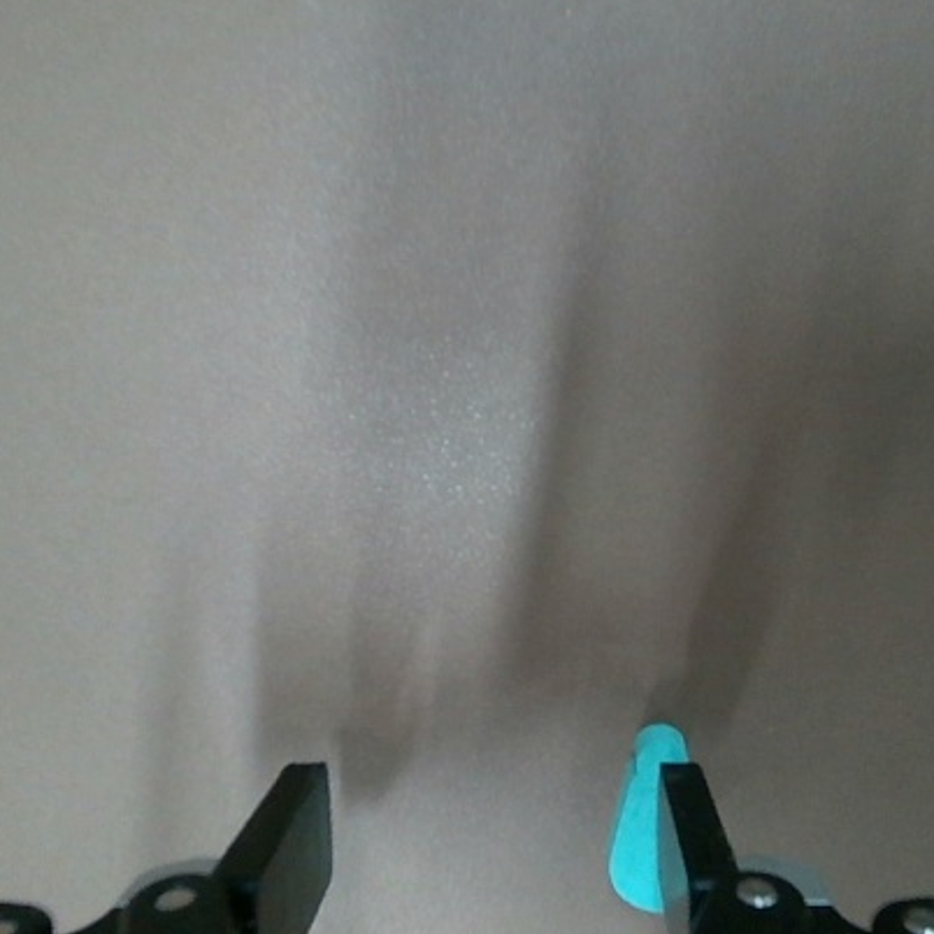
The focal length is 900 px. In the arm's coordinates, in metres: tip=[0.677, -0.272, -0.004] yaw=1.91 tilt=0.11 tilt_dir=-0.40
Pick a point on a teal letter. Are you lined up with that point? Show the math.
Teal letter: at (635, 828)
Spot straight below the gripper: (496, 789)
Error right in the image ≈ 0.027 m
Error up in the image ≈ -0.003 m
Image right, in the arm's axes = (cos(yaw), sin(yaw)) = (cos(1.91), sin(1.91)) = (-0.333, 0.943)
Image up, in the arm's axes = (-sin(yaw), cos(yaw)) = (-0.943, -0.333)
Move = error right · image right + error up · image up = 0.027 · (-0.333, 0.943) + (-0.003) · (-0.943, -0.333) = (-0.006, 0.026) m
Target = tip + move = (0.677, -0.272) + (-0.006, 0.026) = (0.671, -0.246) m
Distance to move = √((-0.006)² + 0.026²) = 0.027 m
Lined up (within 0.02 m)? 0.027 ≥ 0.02, so no
